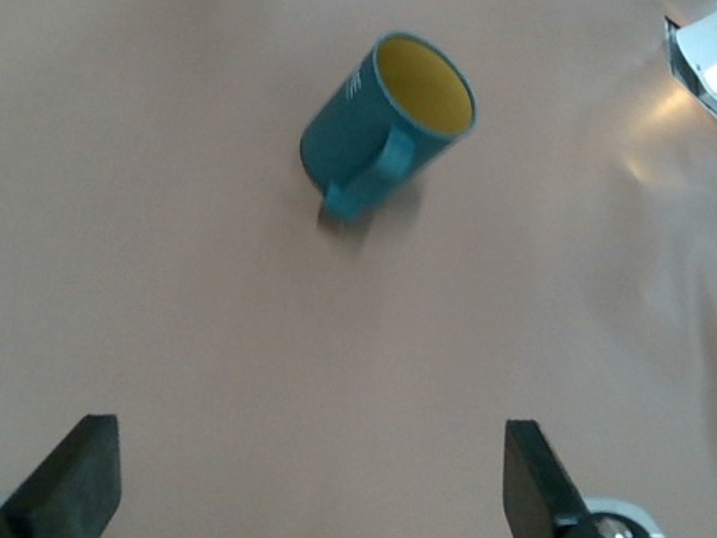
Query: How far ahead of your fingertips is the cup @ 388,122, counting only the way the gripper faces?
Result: Approx. 0.225 m.
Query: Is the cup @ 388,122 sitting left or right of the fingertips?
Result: I'm going with right.
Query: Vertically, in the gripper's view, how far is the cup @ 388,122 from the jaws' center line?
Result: 0.079 m up in the wrist view.
